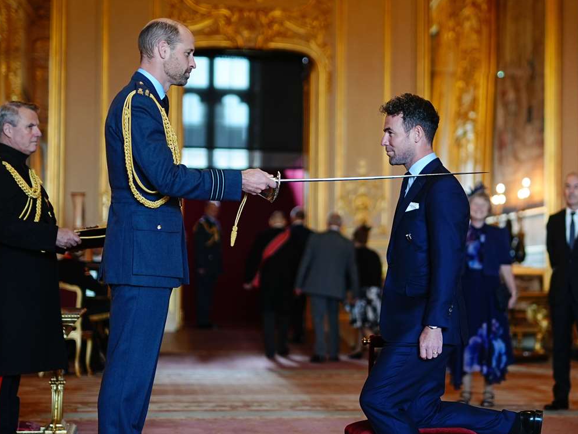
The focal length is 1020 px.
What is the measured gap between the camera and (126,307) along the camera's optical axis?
3394mm

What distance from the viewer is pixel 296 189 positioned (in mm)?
17236

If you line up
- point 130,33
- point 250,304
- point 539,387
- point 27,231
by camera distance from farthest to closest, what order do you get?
point 250,304
point 130,33
point 539,387
point 27,231

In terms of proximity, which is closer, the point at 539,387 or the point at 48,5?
the point at 539,387

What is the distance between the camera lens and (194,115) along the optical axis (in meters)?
16.2

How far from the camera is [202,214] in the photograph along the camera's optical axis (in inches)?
695

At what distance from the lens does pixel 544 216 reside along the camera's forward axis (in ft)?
41.2

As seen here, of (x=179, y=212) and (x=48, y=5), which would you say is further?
(x=48, y=5)

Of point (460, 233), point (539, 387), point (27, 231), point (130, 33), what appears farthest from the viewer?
point (130, 33)

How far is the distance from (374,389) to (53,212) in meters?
1.79

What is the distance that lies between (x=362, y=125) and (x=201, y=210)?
603 cm

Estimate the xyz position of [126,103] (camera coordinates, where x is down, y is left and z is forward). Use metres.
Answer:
(-0.37, 0.54, 3.42)

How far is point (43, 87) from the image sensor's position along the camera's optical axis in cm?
1225

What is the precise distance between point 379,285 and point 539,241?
11.1 ft

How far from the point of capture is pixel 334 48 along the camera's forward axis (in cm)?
1254

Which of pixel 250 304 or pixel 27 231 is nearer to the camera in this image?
pixel 27 231

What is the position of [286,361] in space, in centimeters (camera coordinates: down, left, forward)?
(144, 2, 1020)

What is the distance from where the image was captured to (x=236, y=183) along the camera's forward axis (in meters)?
3.38

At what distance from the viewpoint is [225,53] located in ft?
41.8

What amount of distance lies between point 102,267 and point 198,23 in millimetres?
9277

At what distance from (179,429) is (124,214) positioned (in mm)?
2520

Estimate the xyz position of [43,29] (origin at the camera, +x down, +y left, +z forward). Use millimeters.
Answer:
(-2195, 2881, 12273)

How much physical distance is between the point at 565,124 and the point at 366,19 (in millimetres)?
2802
